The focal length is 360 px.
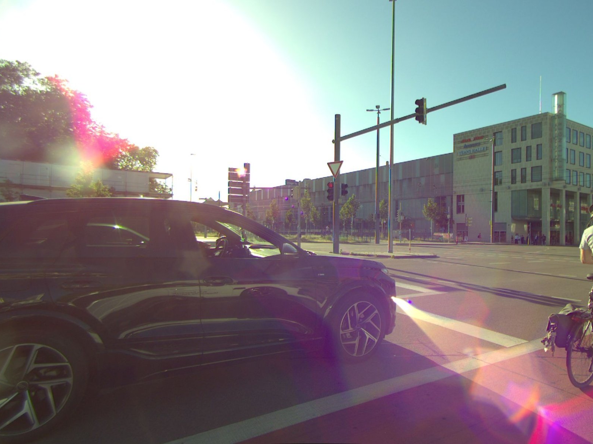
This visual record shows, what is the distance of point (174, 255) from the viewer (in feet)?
10.3

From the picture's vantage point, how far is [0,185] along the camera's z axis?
37529 millimetres

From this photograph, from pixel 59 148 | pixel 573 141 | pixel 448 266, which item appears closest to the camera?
pixel 448 266

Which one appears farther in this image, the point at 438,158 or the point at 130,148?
the point at 438,158

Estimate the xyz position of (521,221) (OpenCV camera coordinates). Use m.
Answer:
(41.61, -0.07, 64.99)

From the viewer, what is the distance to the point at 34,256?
272 cm

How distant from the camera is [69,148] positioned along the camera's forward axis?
51.0 m

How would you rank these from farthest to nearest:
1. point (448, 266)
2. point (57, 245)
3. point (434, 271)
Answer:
point (448, 266) > point (434, 271) > point (57, 245)

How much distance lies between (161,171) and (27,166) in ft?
45.3

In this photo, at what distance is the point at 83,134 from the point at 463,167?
6407cm

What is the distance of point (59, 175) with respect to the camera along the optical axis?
1685 inches

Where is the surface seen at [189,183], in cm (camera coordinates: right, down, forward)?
(-1253, -432, 4393)

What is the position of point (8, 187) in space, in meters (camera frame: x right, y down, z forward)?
(-28.22, -3.28, 37.72)

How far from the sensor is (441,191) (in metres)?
74.5

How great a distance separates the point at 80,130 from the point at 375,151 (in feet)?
127

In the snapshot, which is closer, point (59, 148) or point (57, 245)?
point (57, 245)

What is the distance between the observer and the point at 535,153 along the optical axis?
194 ft

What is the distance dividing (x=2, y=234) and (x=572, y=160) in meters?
79.7

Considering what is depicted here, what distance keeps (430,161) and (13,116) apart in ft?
230

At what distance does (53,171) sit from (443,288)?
46303mm

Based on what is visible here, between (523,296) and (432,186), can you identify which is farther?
(432,186)

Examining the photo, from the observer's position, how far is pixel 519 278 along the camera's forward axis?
9.97m

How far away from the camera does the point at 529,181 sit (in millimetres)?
59594
